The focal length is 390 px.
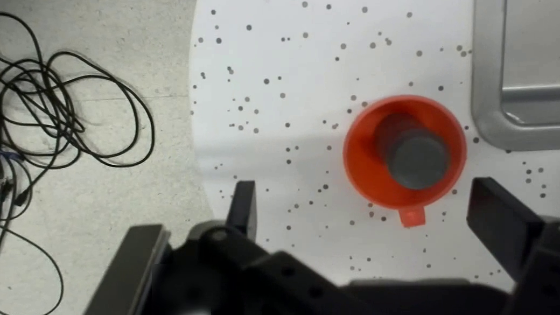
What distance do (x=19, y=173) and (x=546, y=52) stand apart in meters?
1.03

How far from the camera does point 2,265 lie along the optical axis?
102.1cm

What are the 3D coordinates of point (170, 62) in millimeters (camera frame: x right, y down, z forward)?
(-220, -191, 801)

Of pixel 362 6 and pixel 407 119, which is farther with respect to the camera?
pixel 362 6

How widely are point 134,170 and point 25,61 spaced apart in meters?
0.32

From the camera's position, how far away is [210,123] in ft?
0.79

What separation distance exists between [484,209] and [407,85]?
0.09m

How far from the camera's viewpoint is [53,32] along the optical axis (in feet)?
2.70

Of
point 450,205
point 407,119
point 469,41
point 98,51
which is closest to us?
point 407,119

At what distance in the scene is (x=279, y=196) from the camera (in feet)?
0.81

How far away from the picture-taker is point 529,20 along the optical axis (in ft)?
0.82

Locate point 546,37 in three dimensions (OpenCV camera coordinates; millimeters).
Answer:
(176, -79, 251)

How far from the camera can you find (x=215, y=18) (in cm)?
22.2

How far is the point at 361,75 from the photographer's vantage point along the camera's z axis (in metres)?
0.22

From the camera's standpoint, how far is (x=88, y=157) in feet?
2.93

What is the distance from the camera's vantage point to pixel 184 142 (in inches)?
33.29

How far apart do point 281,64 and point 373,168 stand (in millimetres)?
79

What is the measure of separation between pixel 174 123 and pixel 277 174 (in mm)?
639

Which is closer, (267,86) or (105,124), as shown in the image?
(267,86)

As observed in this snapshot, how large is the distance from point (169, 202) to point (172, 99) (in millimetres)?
232

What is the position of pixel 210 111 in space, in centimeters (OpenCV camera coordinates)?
(-4.1, -2.8, 23.9)

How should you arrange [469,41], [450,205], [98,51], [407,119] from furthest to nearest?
[98,51] → [450,205] → [469,41] → [407,119]

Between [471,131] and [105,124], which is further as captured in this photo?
[105,124]
